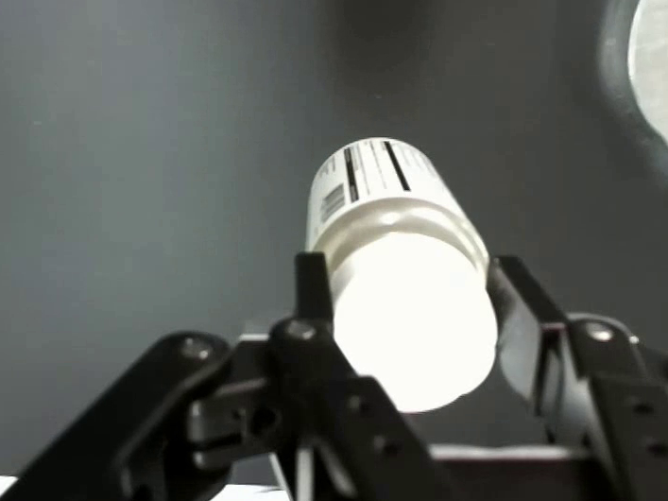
Less than 0.31 m from the camera: is that where the white cap at (415, 333) is? (Y/N) -> Y
Compute the depth of the surface at (227, 415) in camera coordinates. -> around 0.115 m
Tell me the depth offset from the surface at (223, 439) to the surface at (29, 441). -> around 0.330 m
How far would I have to move to get from the surface at (29, 441) to the white cap at (415, 333) in a straight line? -> around 0.370 m
distance from camera to the surface at (639, 277)? -> around 0.451 m
